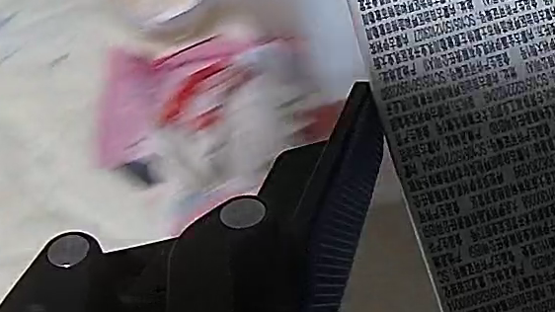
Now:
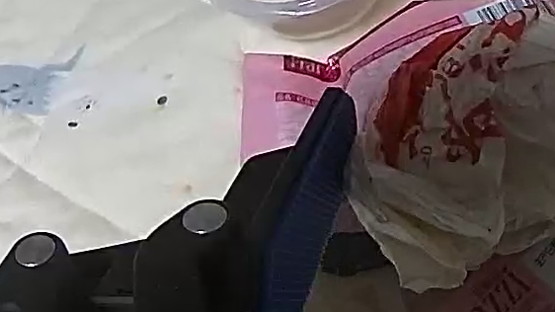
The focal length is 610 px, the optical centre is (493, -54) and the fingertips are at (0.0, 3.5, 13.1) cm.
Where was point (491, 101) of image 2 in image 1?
[219, 110]
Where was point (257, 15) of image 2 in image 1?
[124, 21]
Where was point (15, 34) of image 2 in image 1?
out of view
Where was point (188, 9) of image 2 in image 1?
[83, 4]
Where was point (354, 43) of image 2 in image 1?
[174, 54]
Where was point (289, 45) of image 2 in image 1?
[141, 45]
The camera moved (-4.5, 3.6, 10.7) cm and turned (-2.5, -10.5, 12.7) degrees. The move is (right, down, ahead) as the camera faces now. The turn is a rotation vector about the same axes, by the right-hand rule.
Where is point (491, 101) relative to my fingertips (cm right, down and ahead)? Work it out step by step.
Same point in image 1: (219, 110)
Lens distortion: too large to triangulate
Depth ≈ 10.9 cm
Right of the camera = (x - centre x) · depth / focal length = (491 - 493) · 10.9 / 610 = 0.0 cm
Down from the camera = (y - centre y) · depth / focal length = (101 - (-54)) · 10.9 / 610 = 2.8 cm
Offset = (right, down, depth) - fingertips = (0.0, 2.8, 10.9) - (0.0, 3.5, 13.1) = (0.0, -0.7, -2.2) cm
Would the fingertips close on that exact spot? maybe
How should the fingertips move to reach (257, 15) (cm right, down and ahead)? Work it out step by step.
Same point in image 1: (124, 21)
Lens distortion: too large to triangulate
Depth ≈ 16.2 cm
Right of the camera ≈ -6.6 cm
Down from the camera ≈ 1.9 cm
Offset = (right, down, depth) - fingertips = (-6.6, 1.9, 16.2) - (0.0, 3.5, 13.1) = (-6.6, -1.6, 3.1) cm
Would the fingertips close on that exact spot? no
